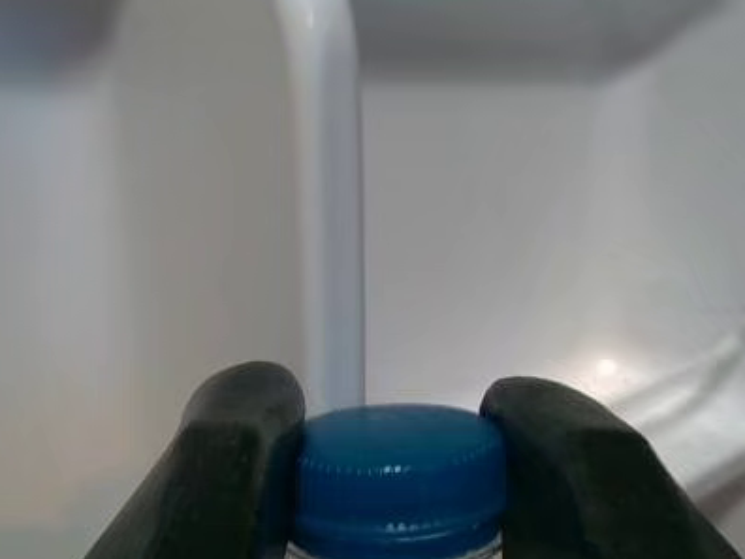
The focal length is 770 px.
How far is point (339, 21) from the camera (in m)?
0.116
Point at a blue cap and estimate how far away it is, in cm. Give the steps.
Pixel: (396, 477)
Edge pixels: (298, 485), (505, 485)
Size in the image = 505 − 298 = 207 px
Physical size ≈ 2.4 cm
Distance from the camera = focal length × physical size / size in the image = 770 × 2.4 / 207 = 8.9 cm
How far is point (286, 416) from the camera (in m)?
0.091
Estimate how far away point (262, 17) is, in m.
0.117
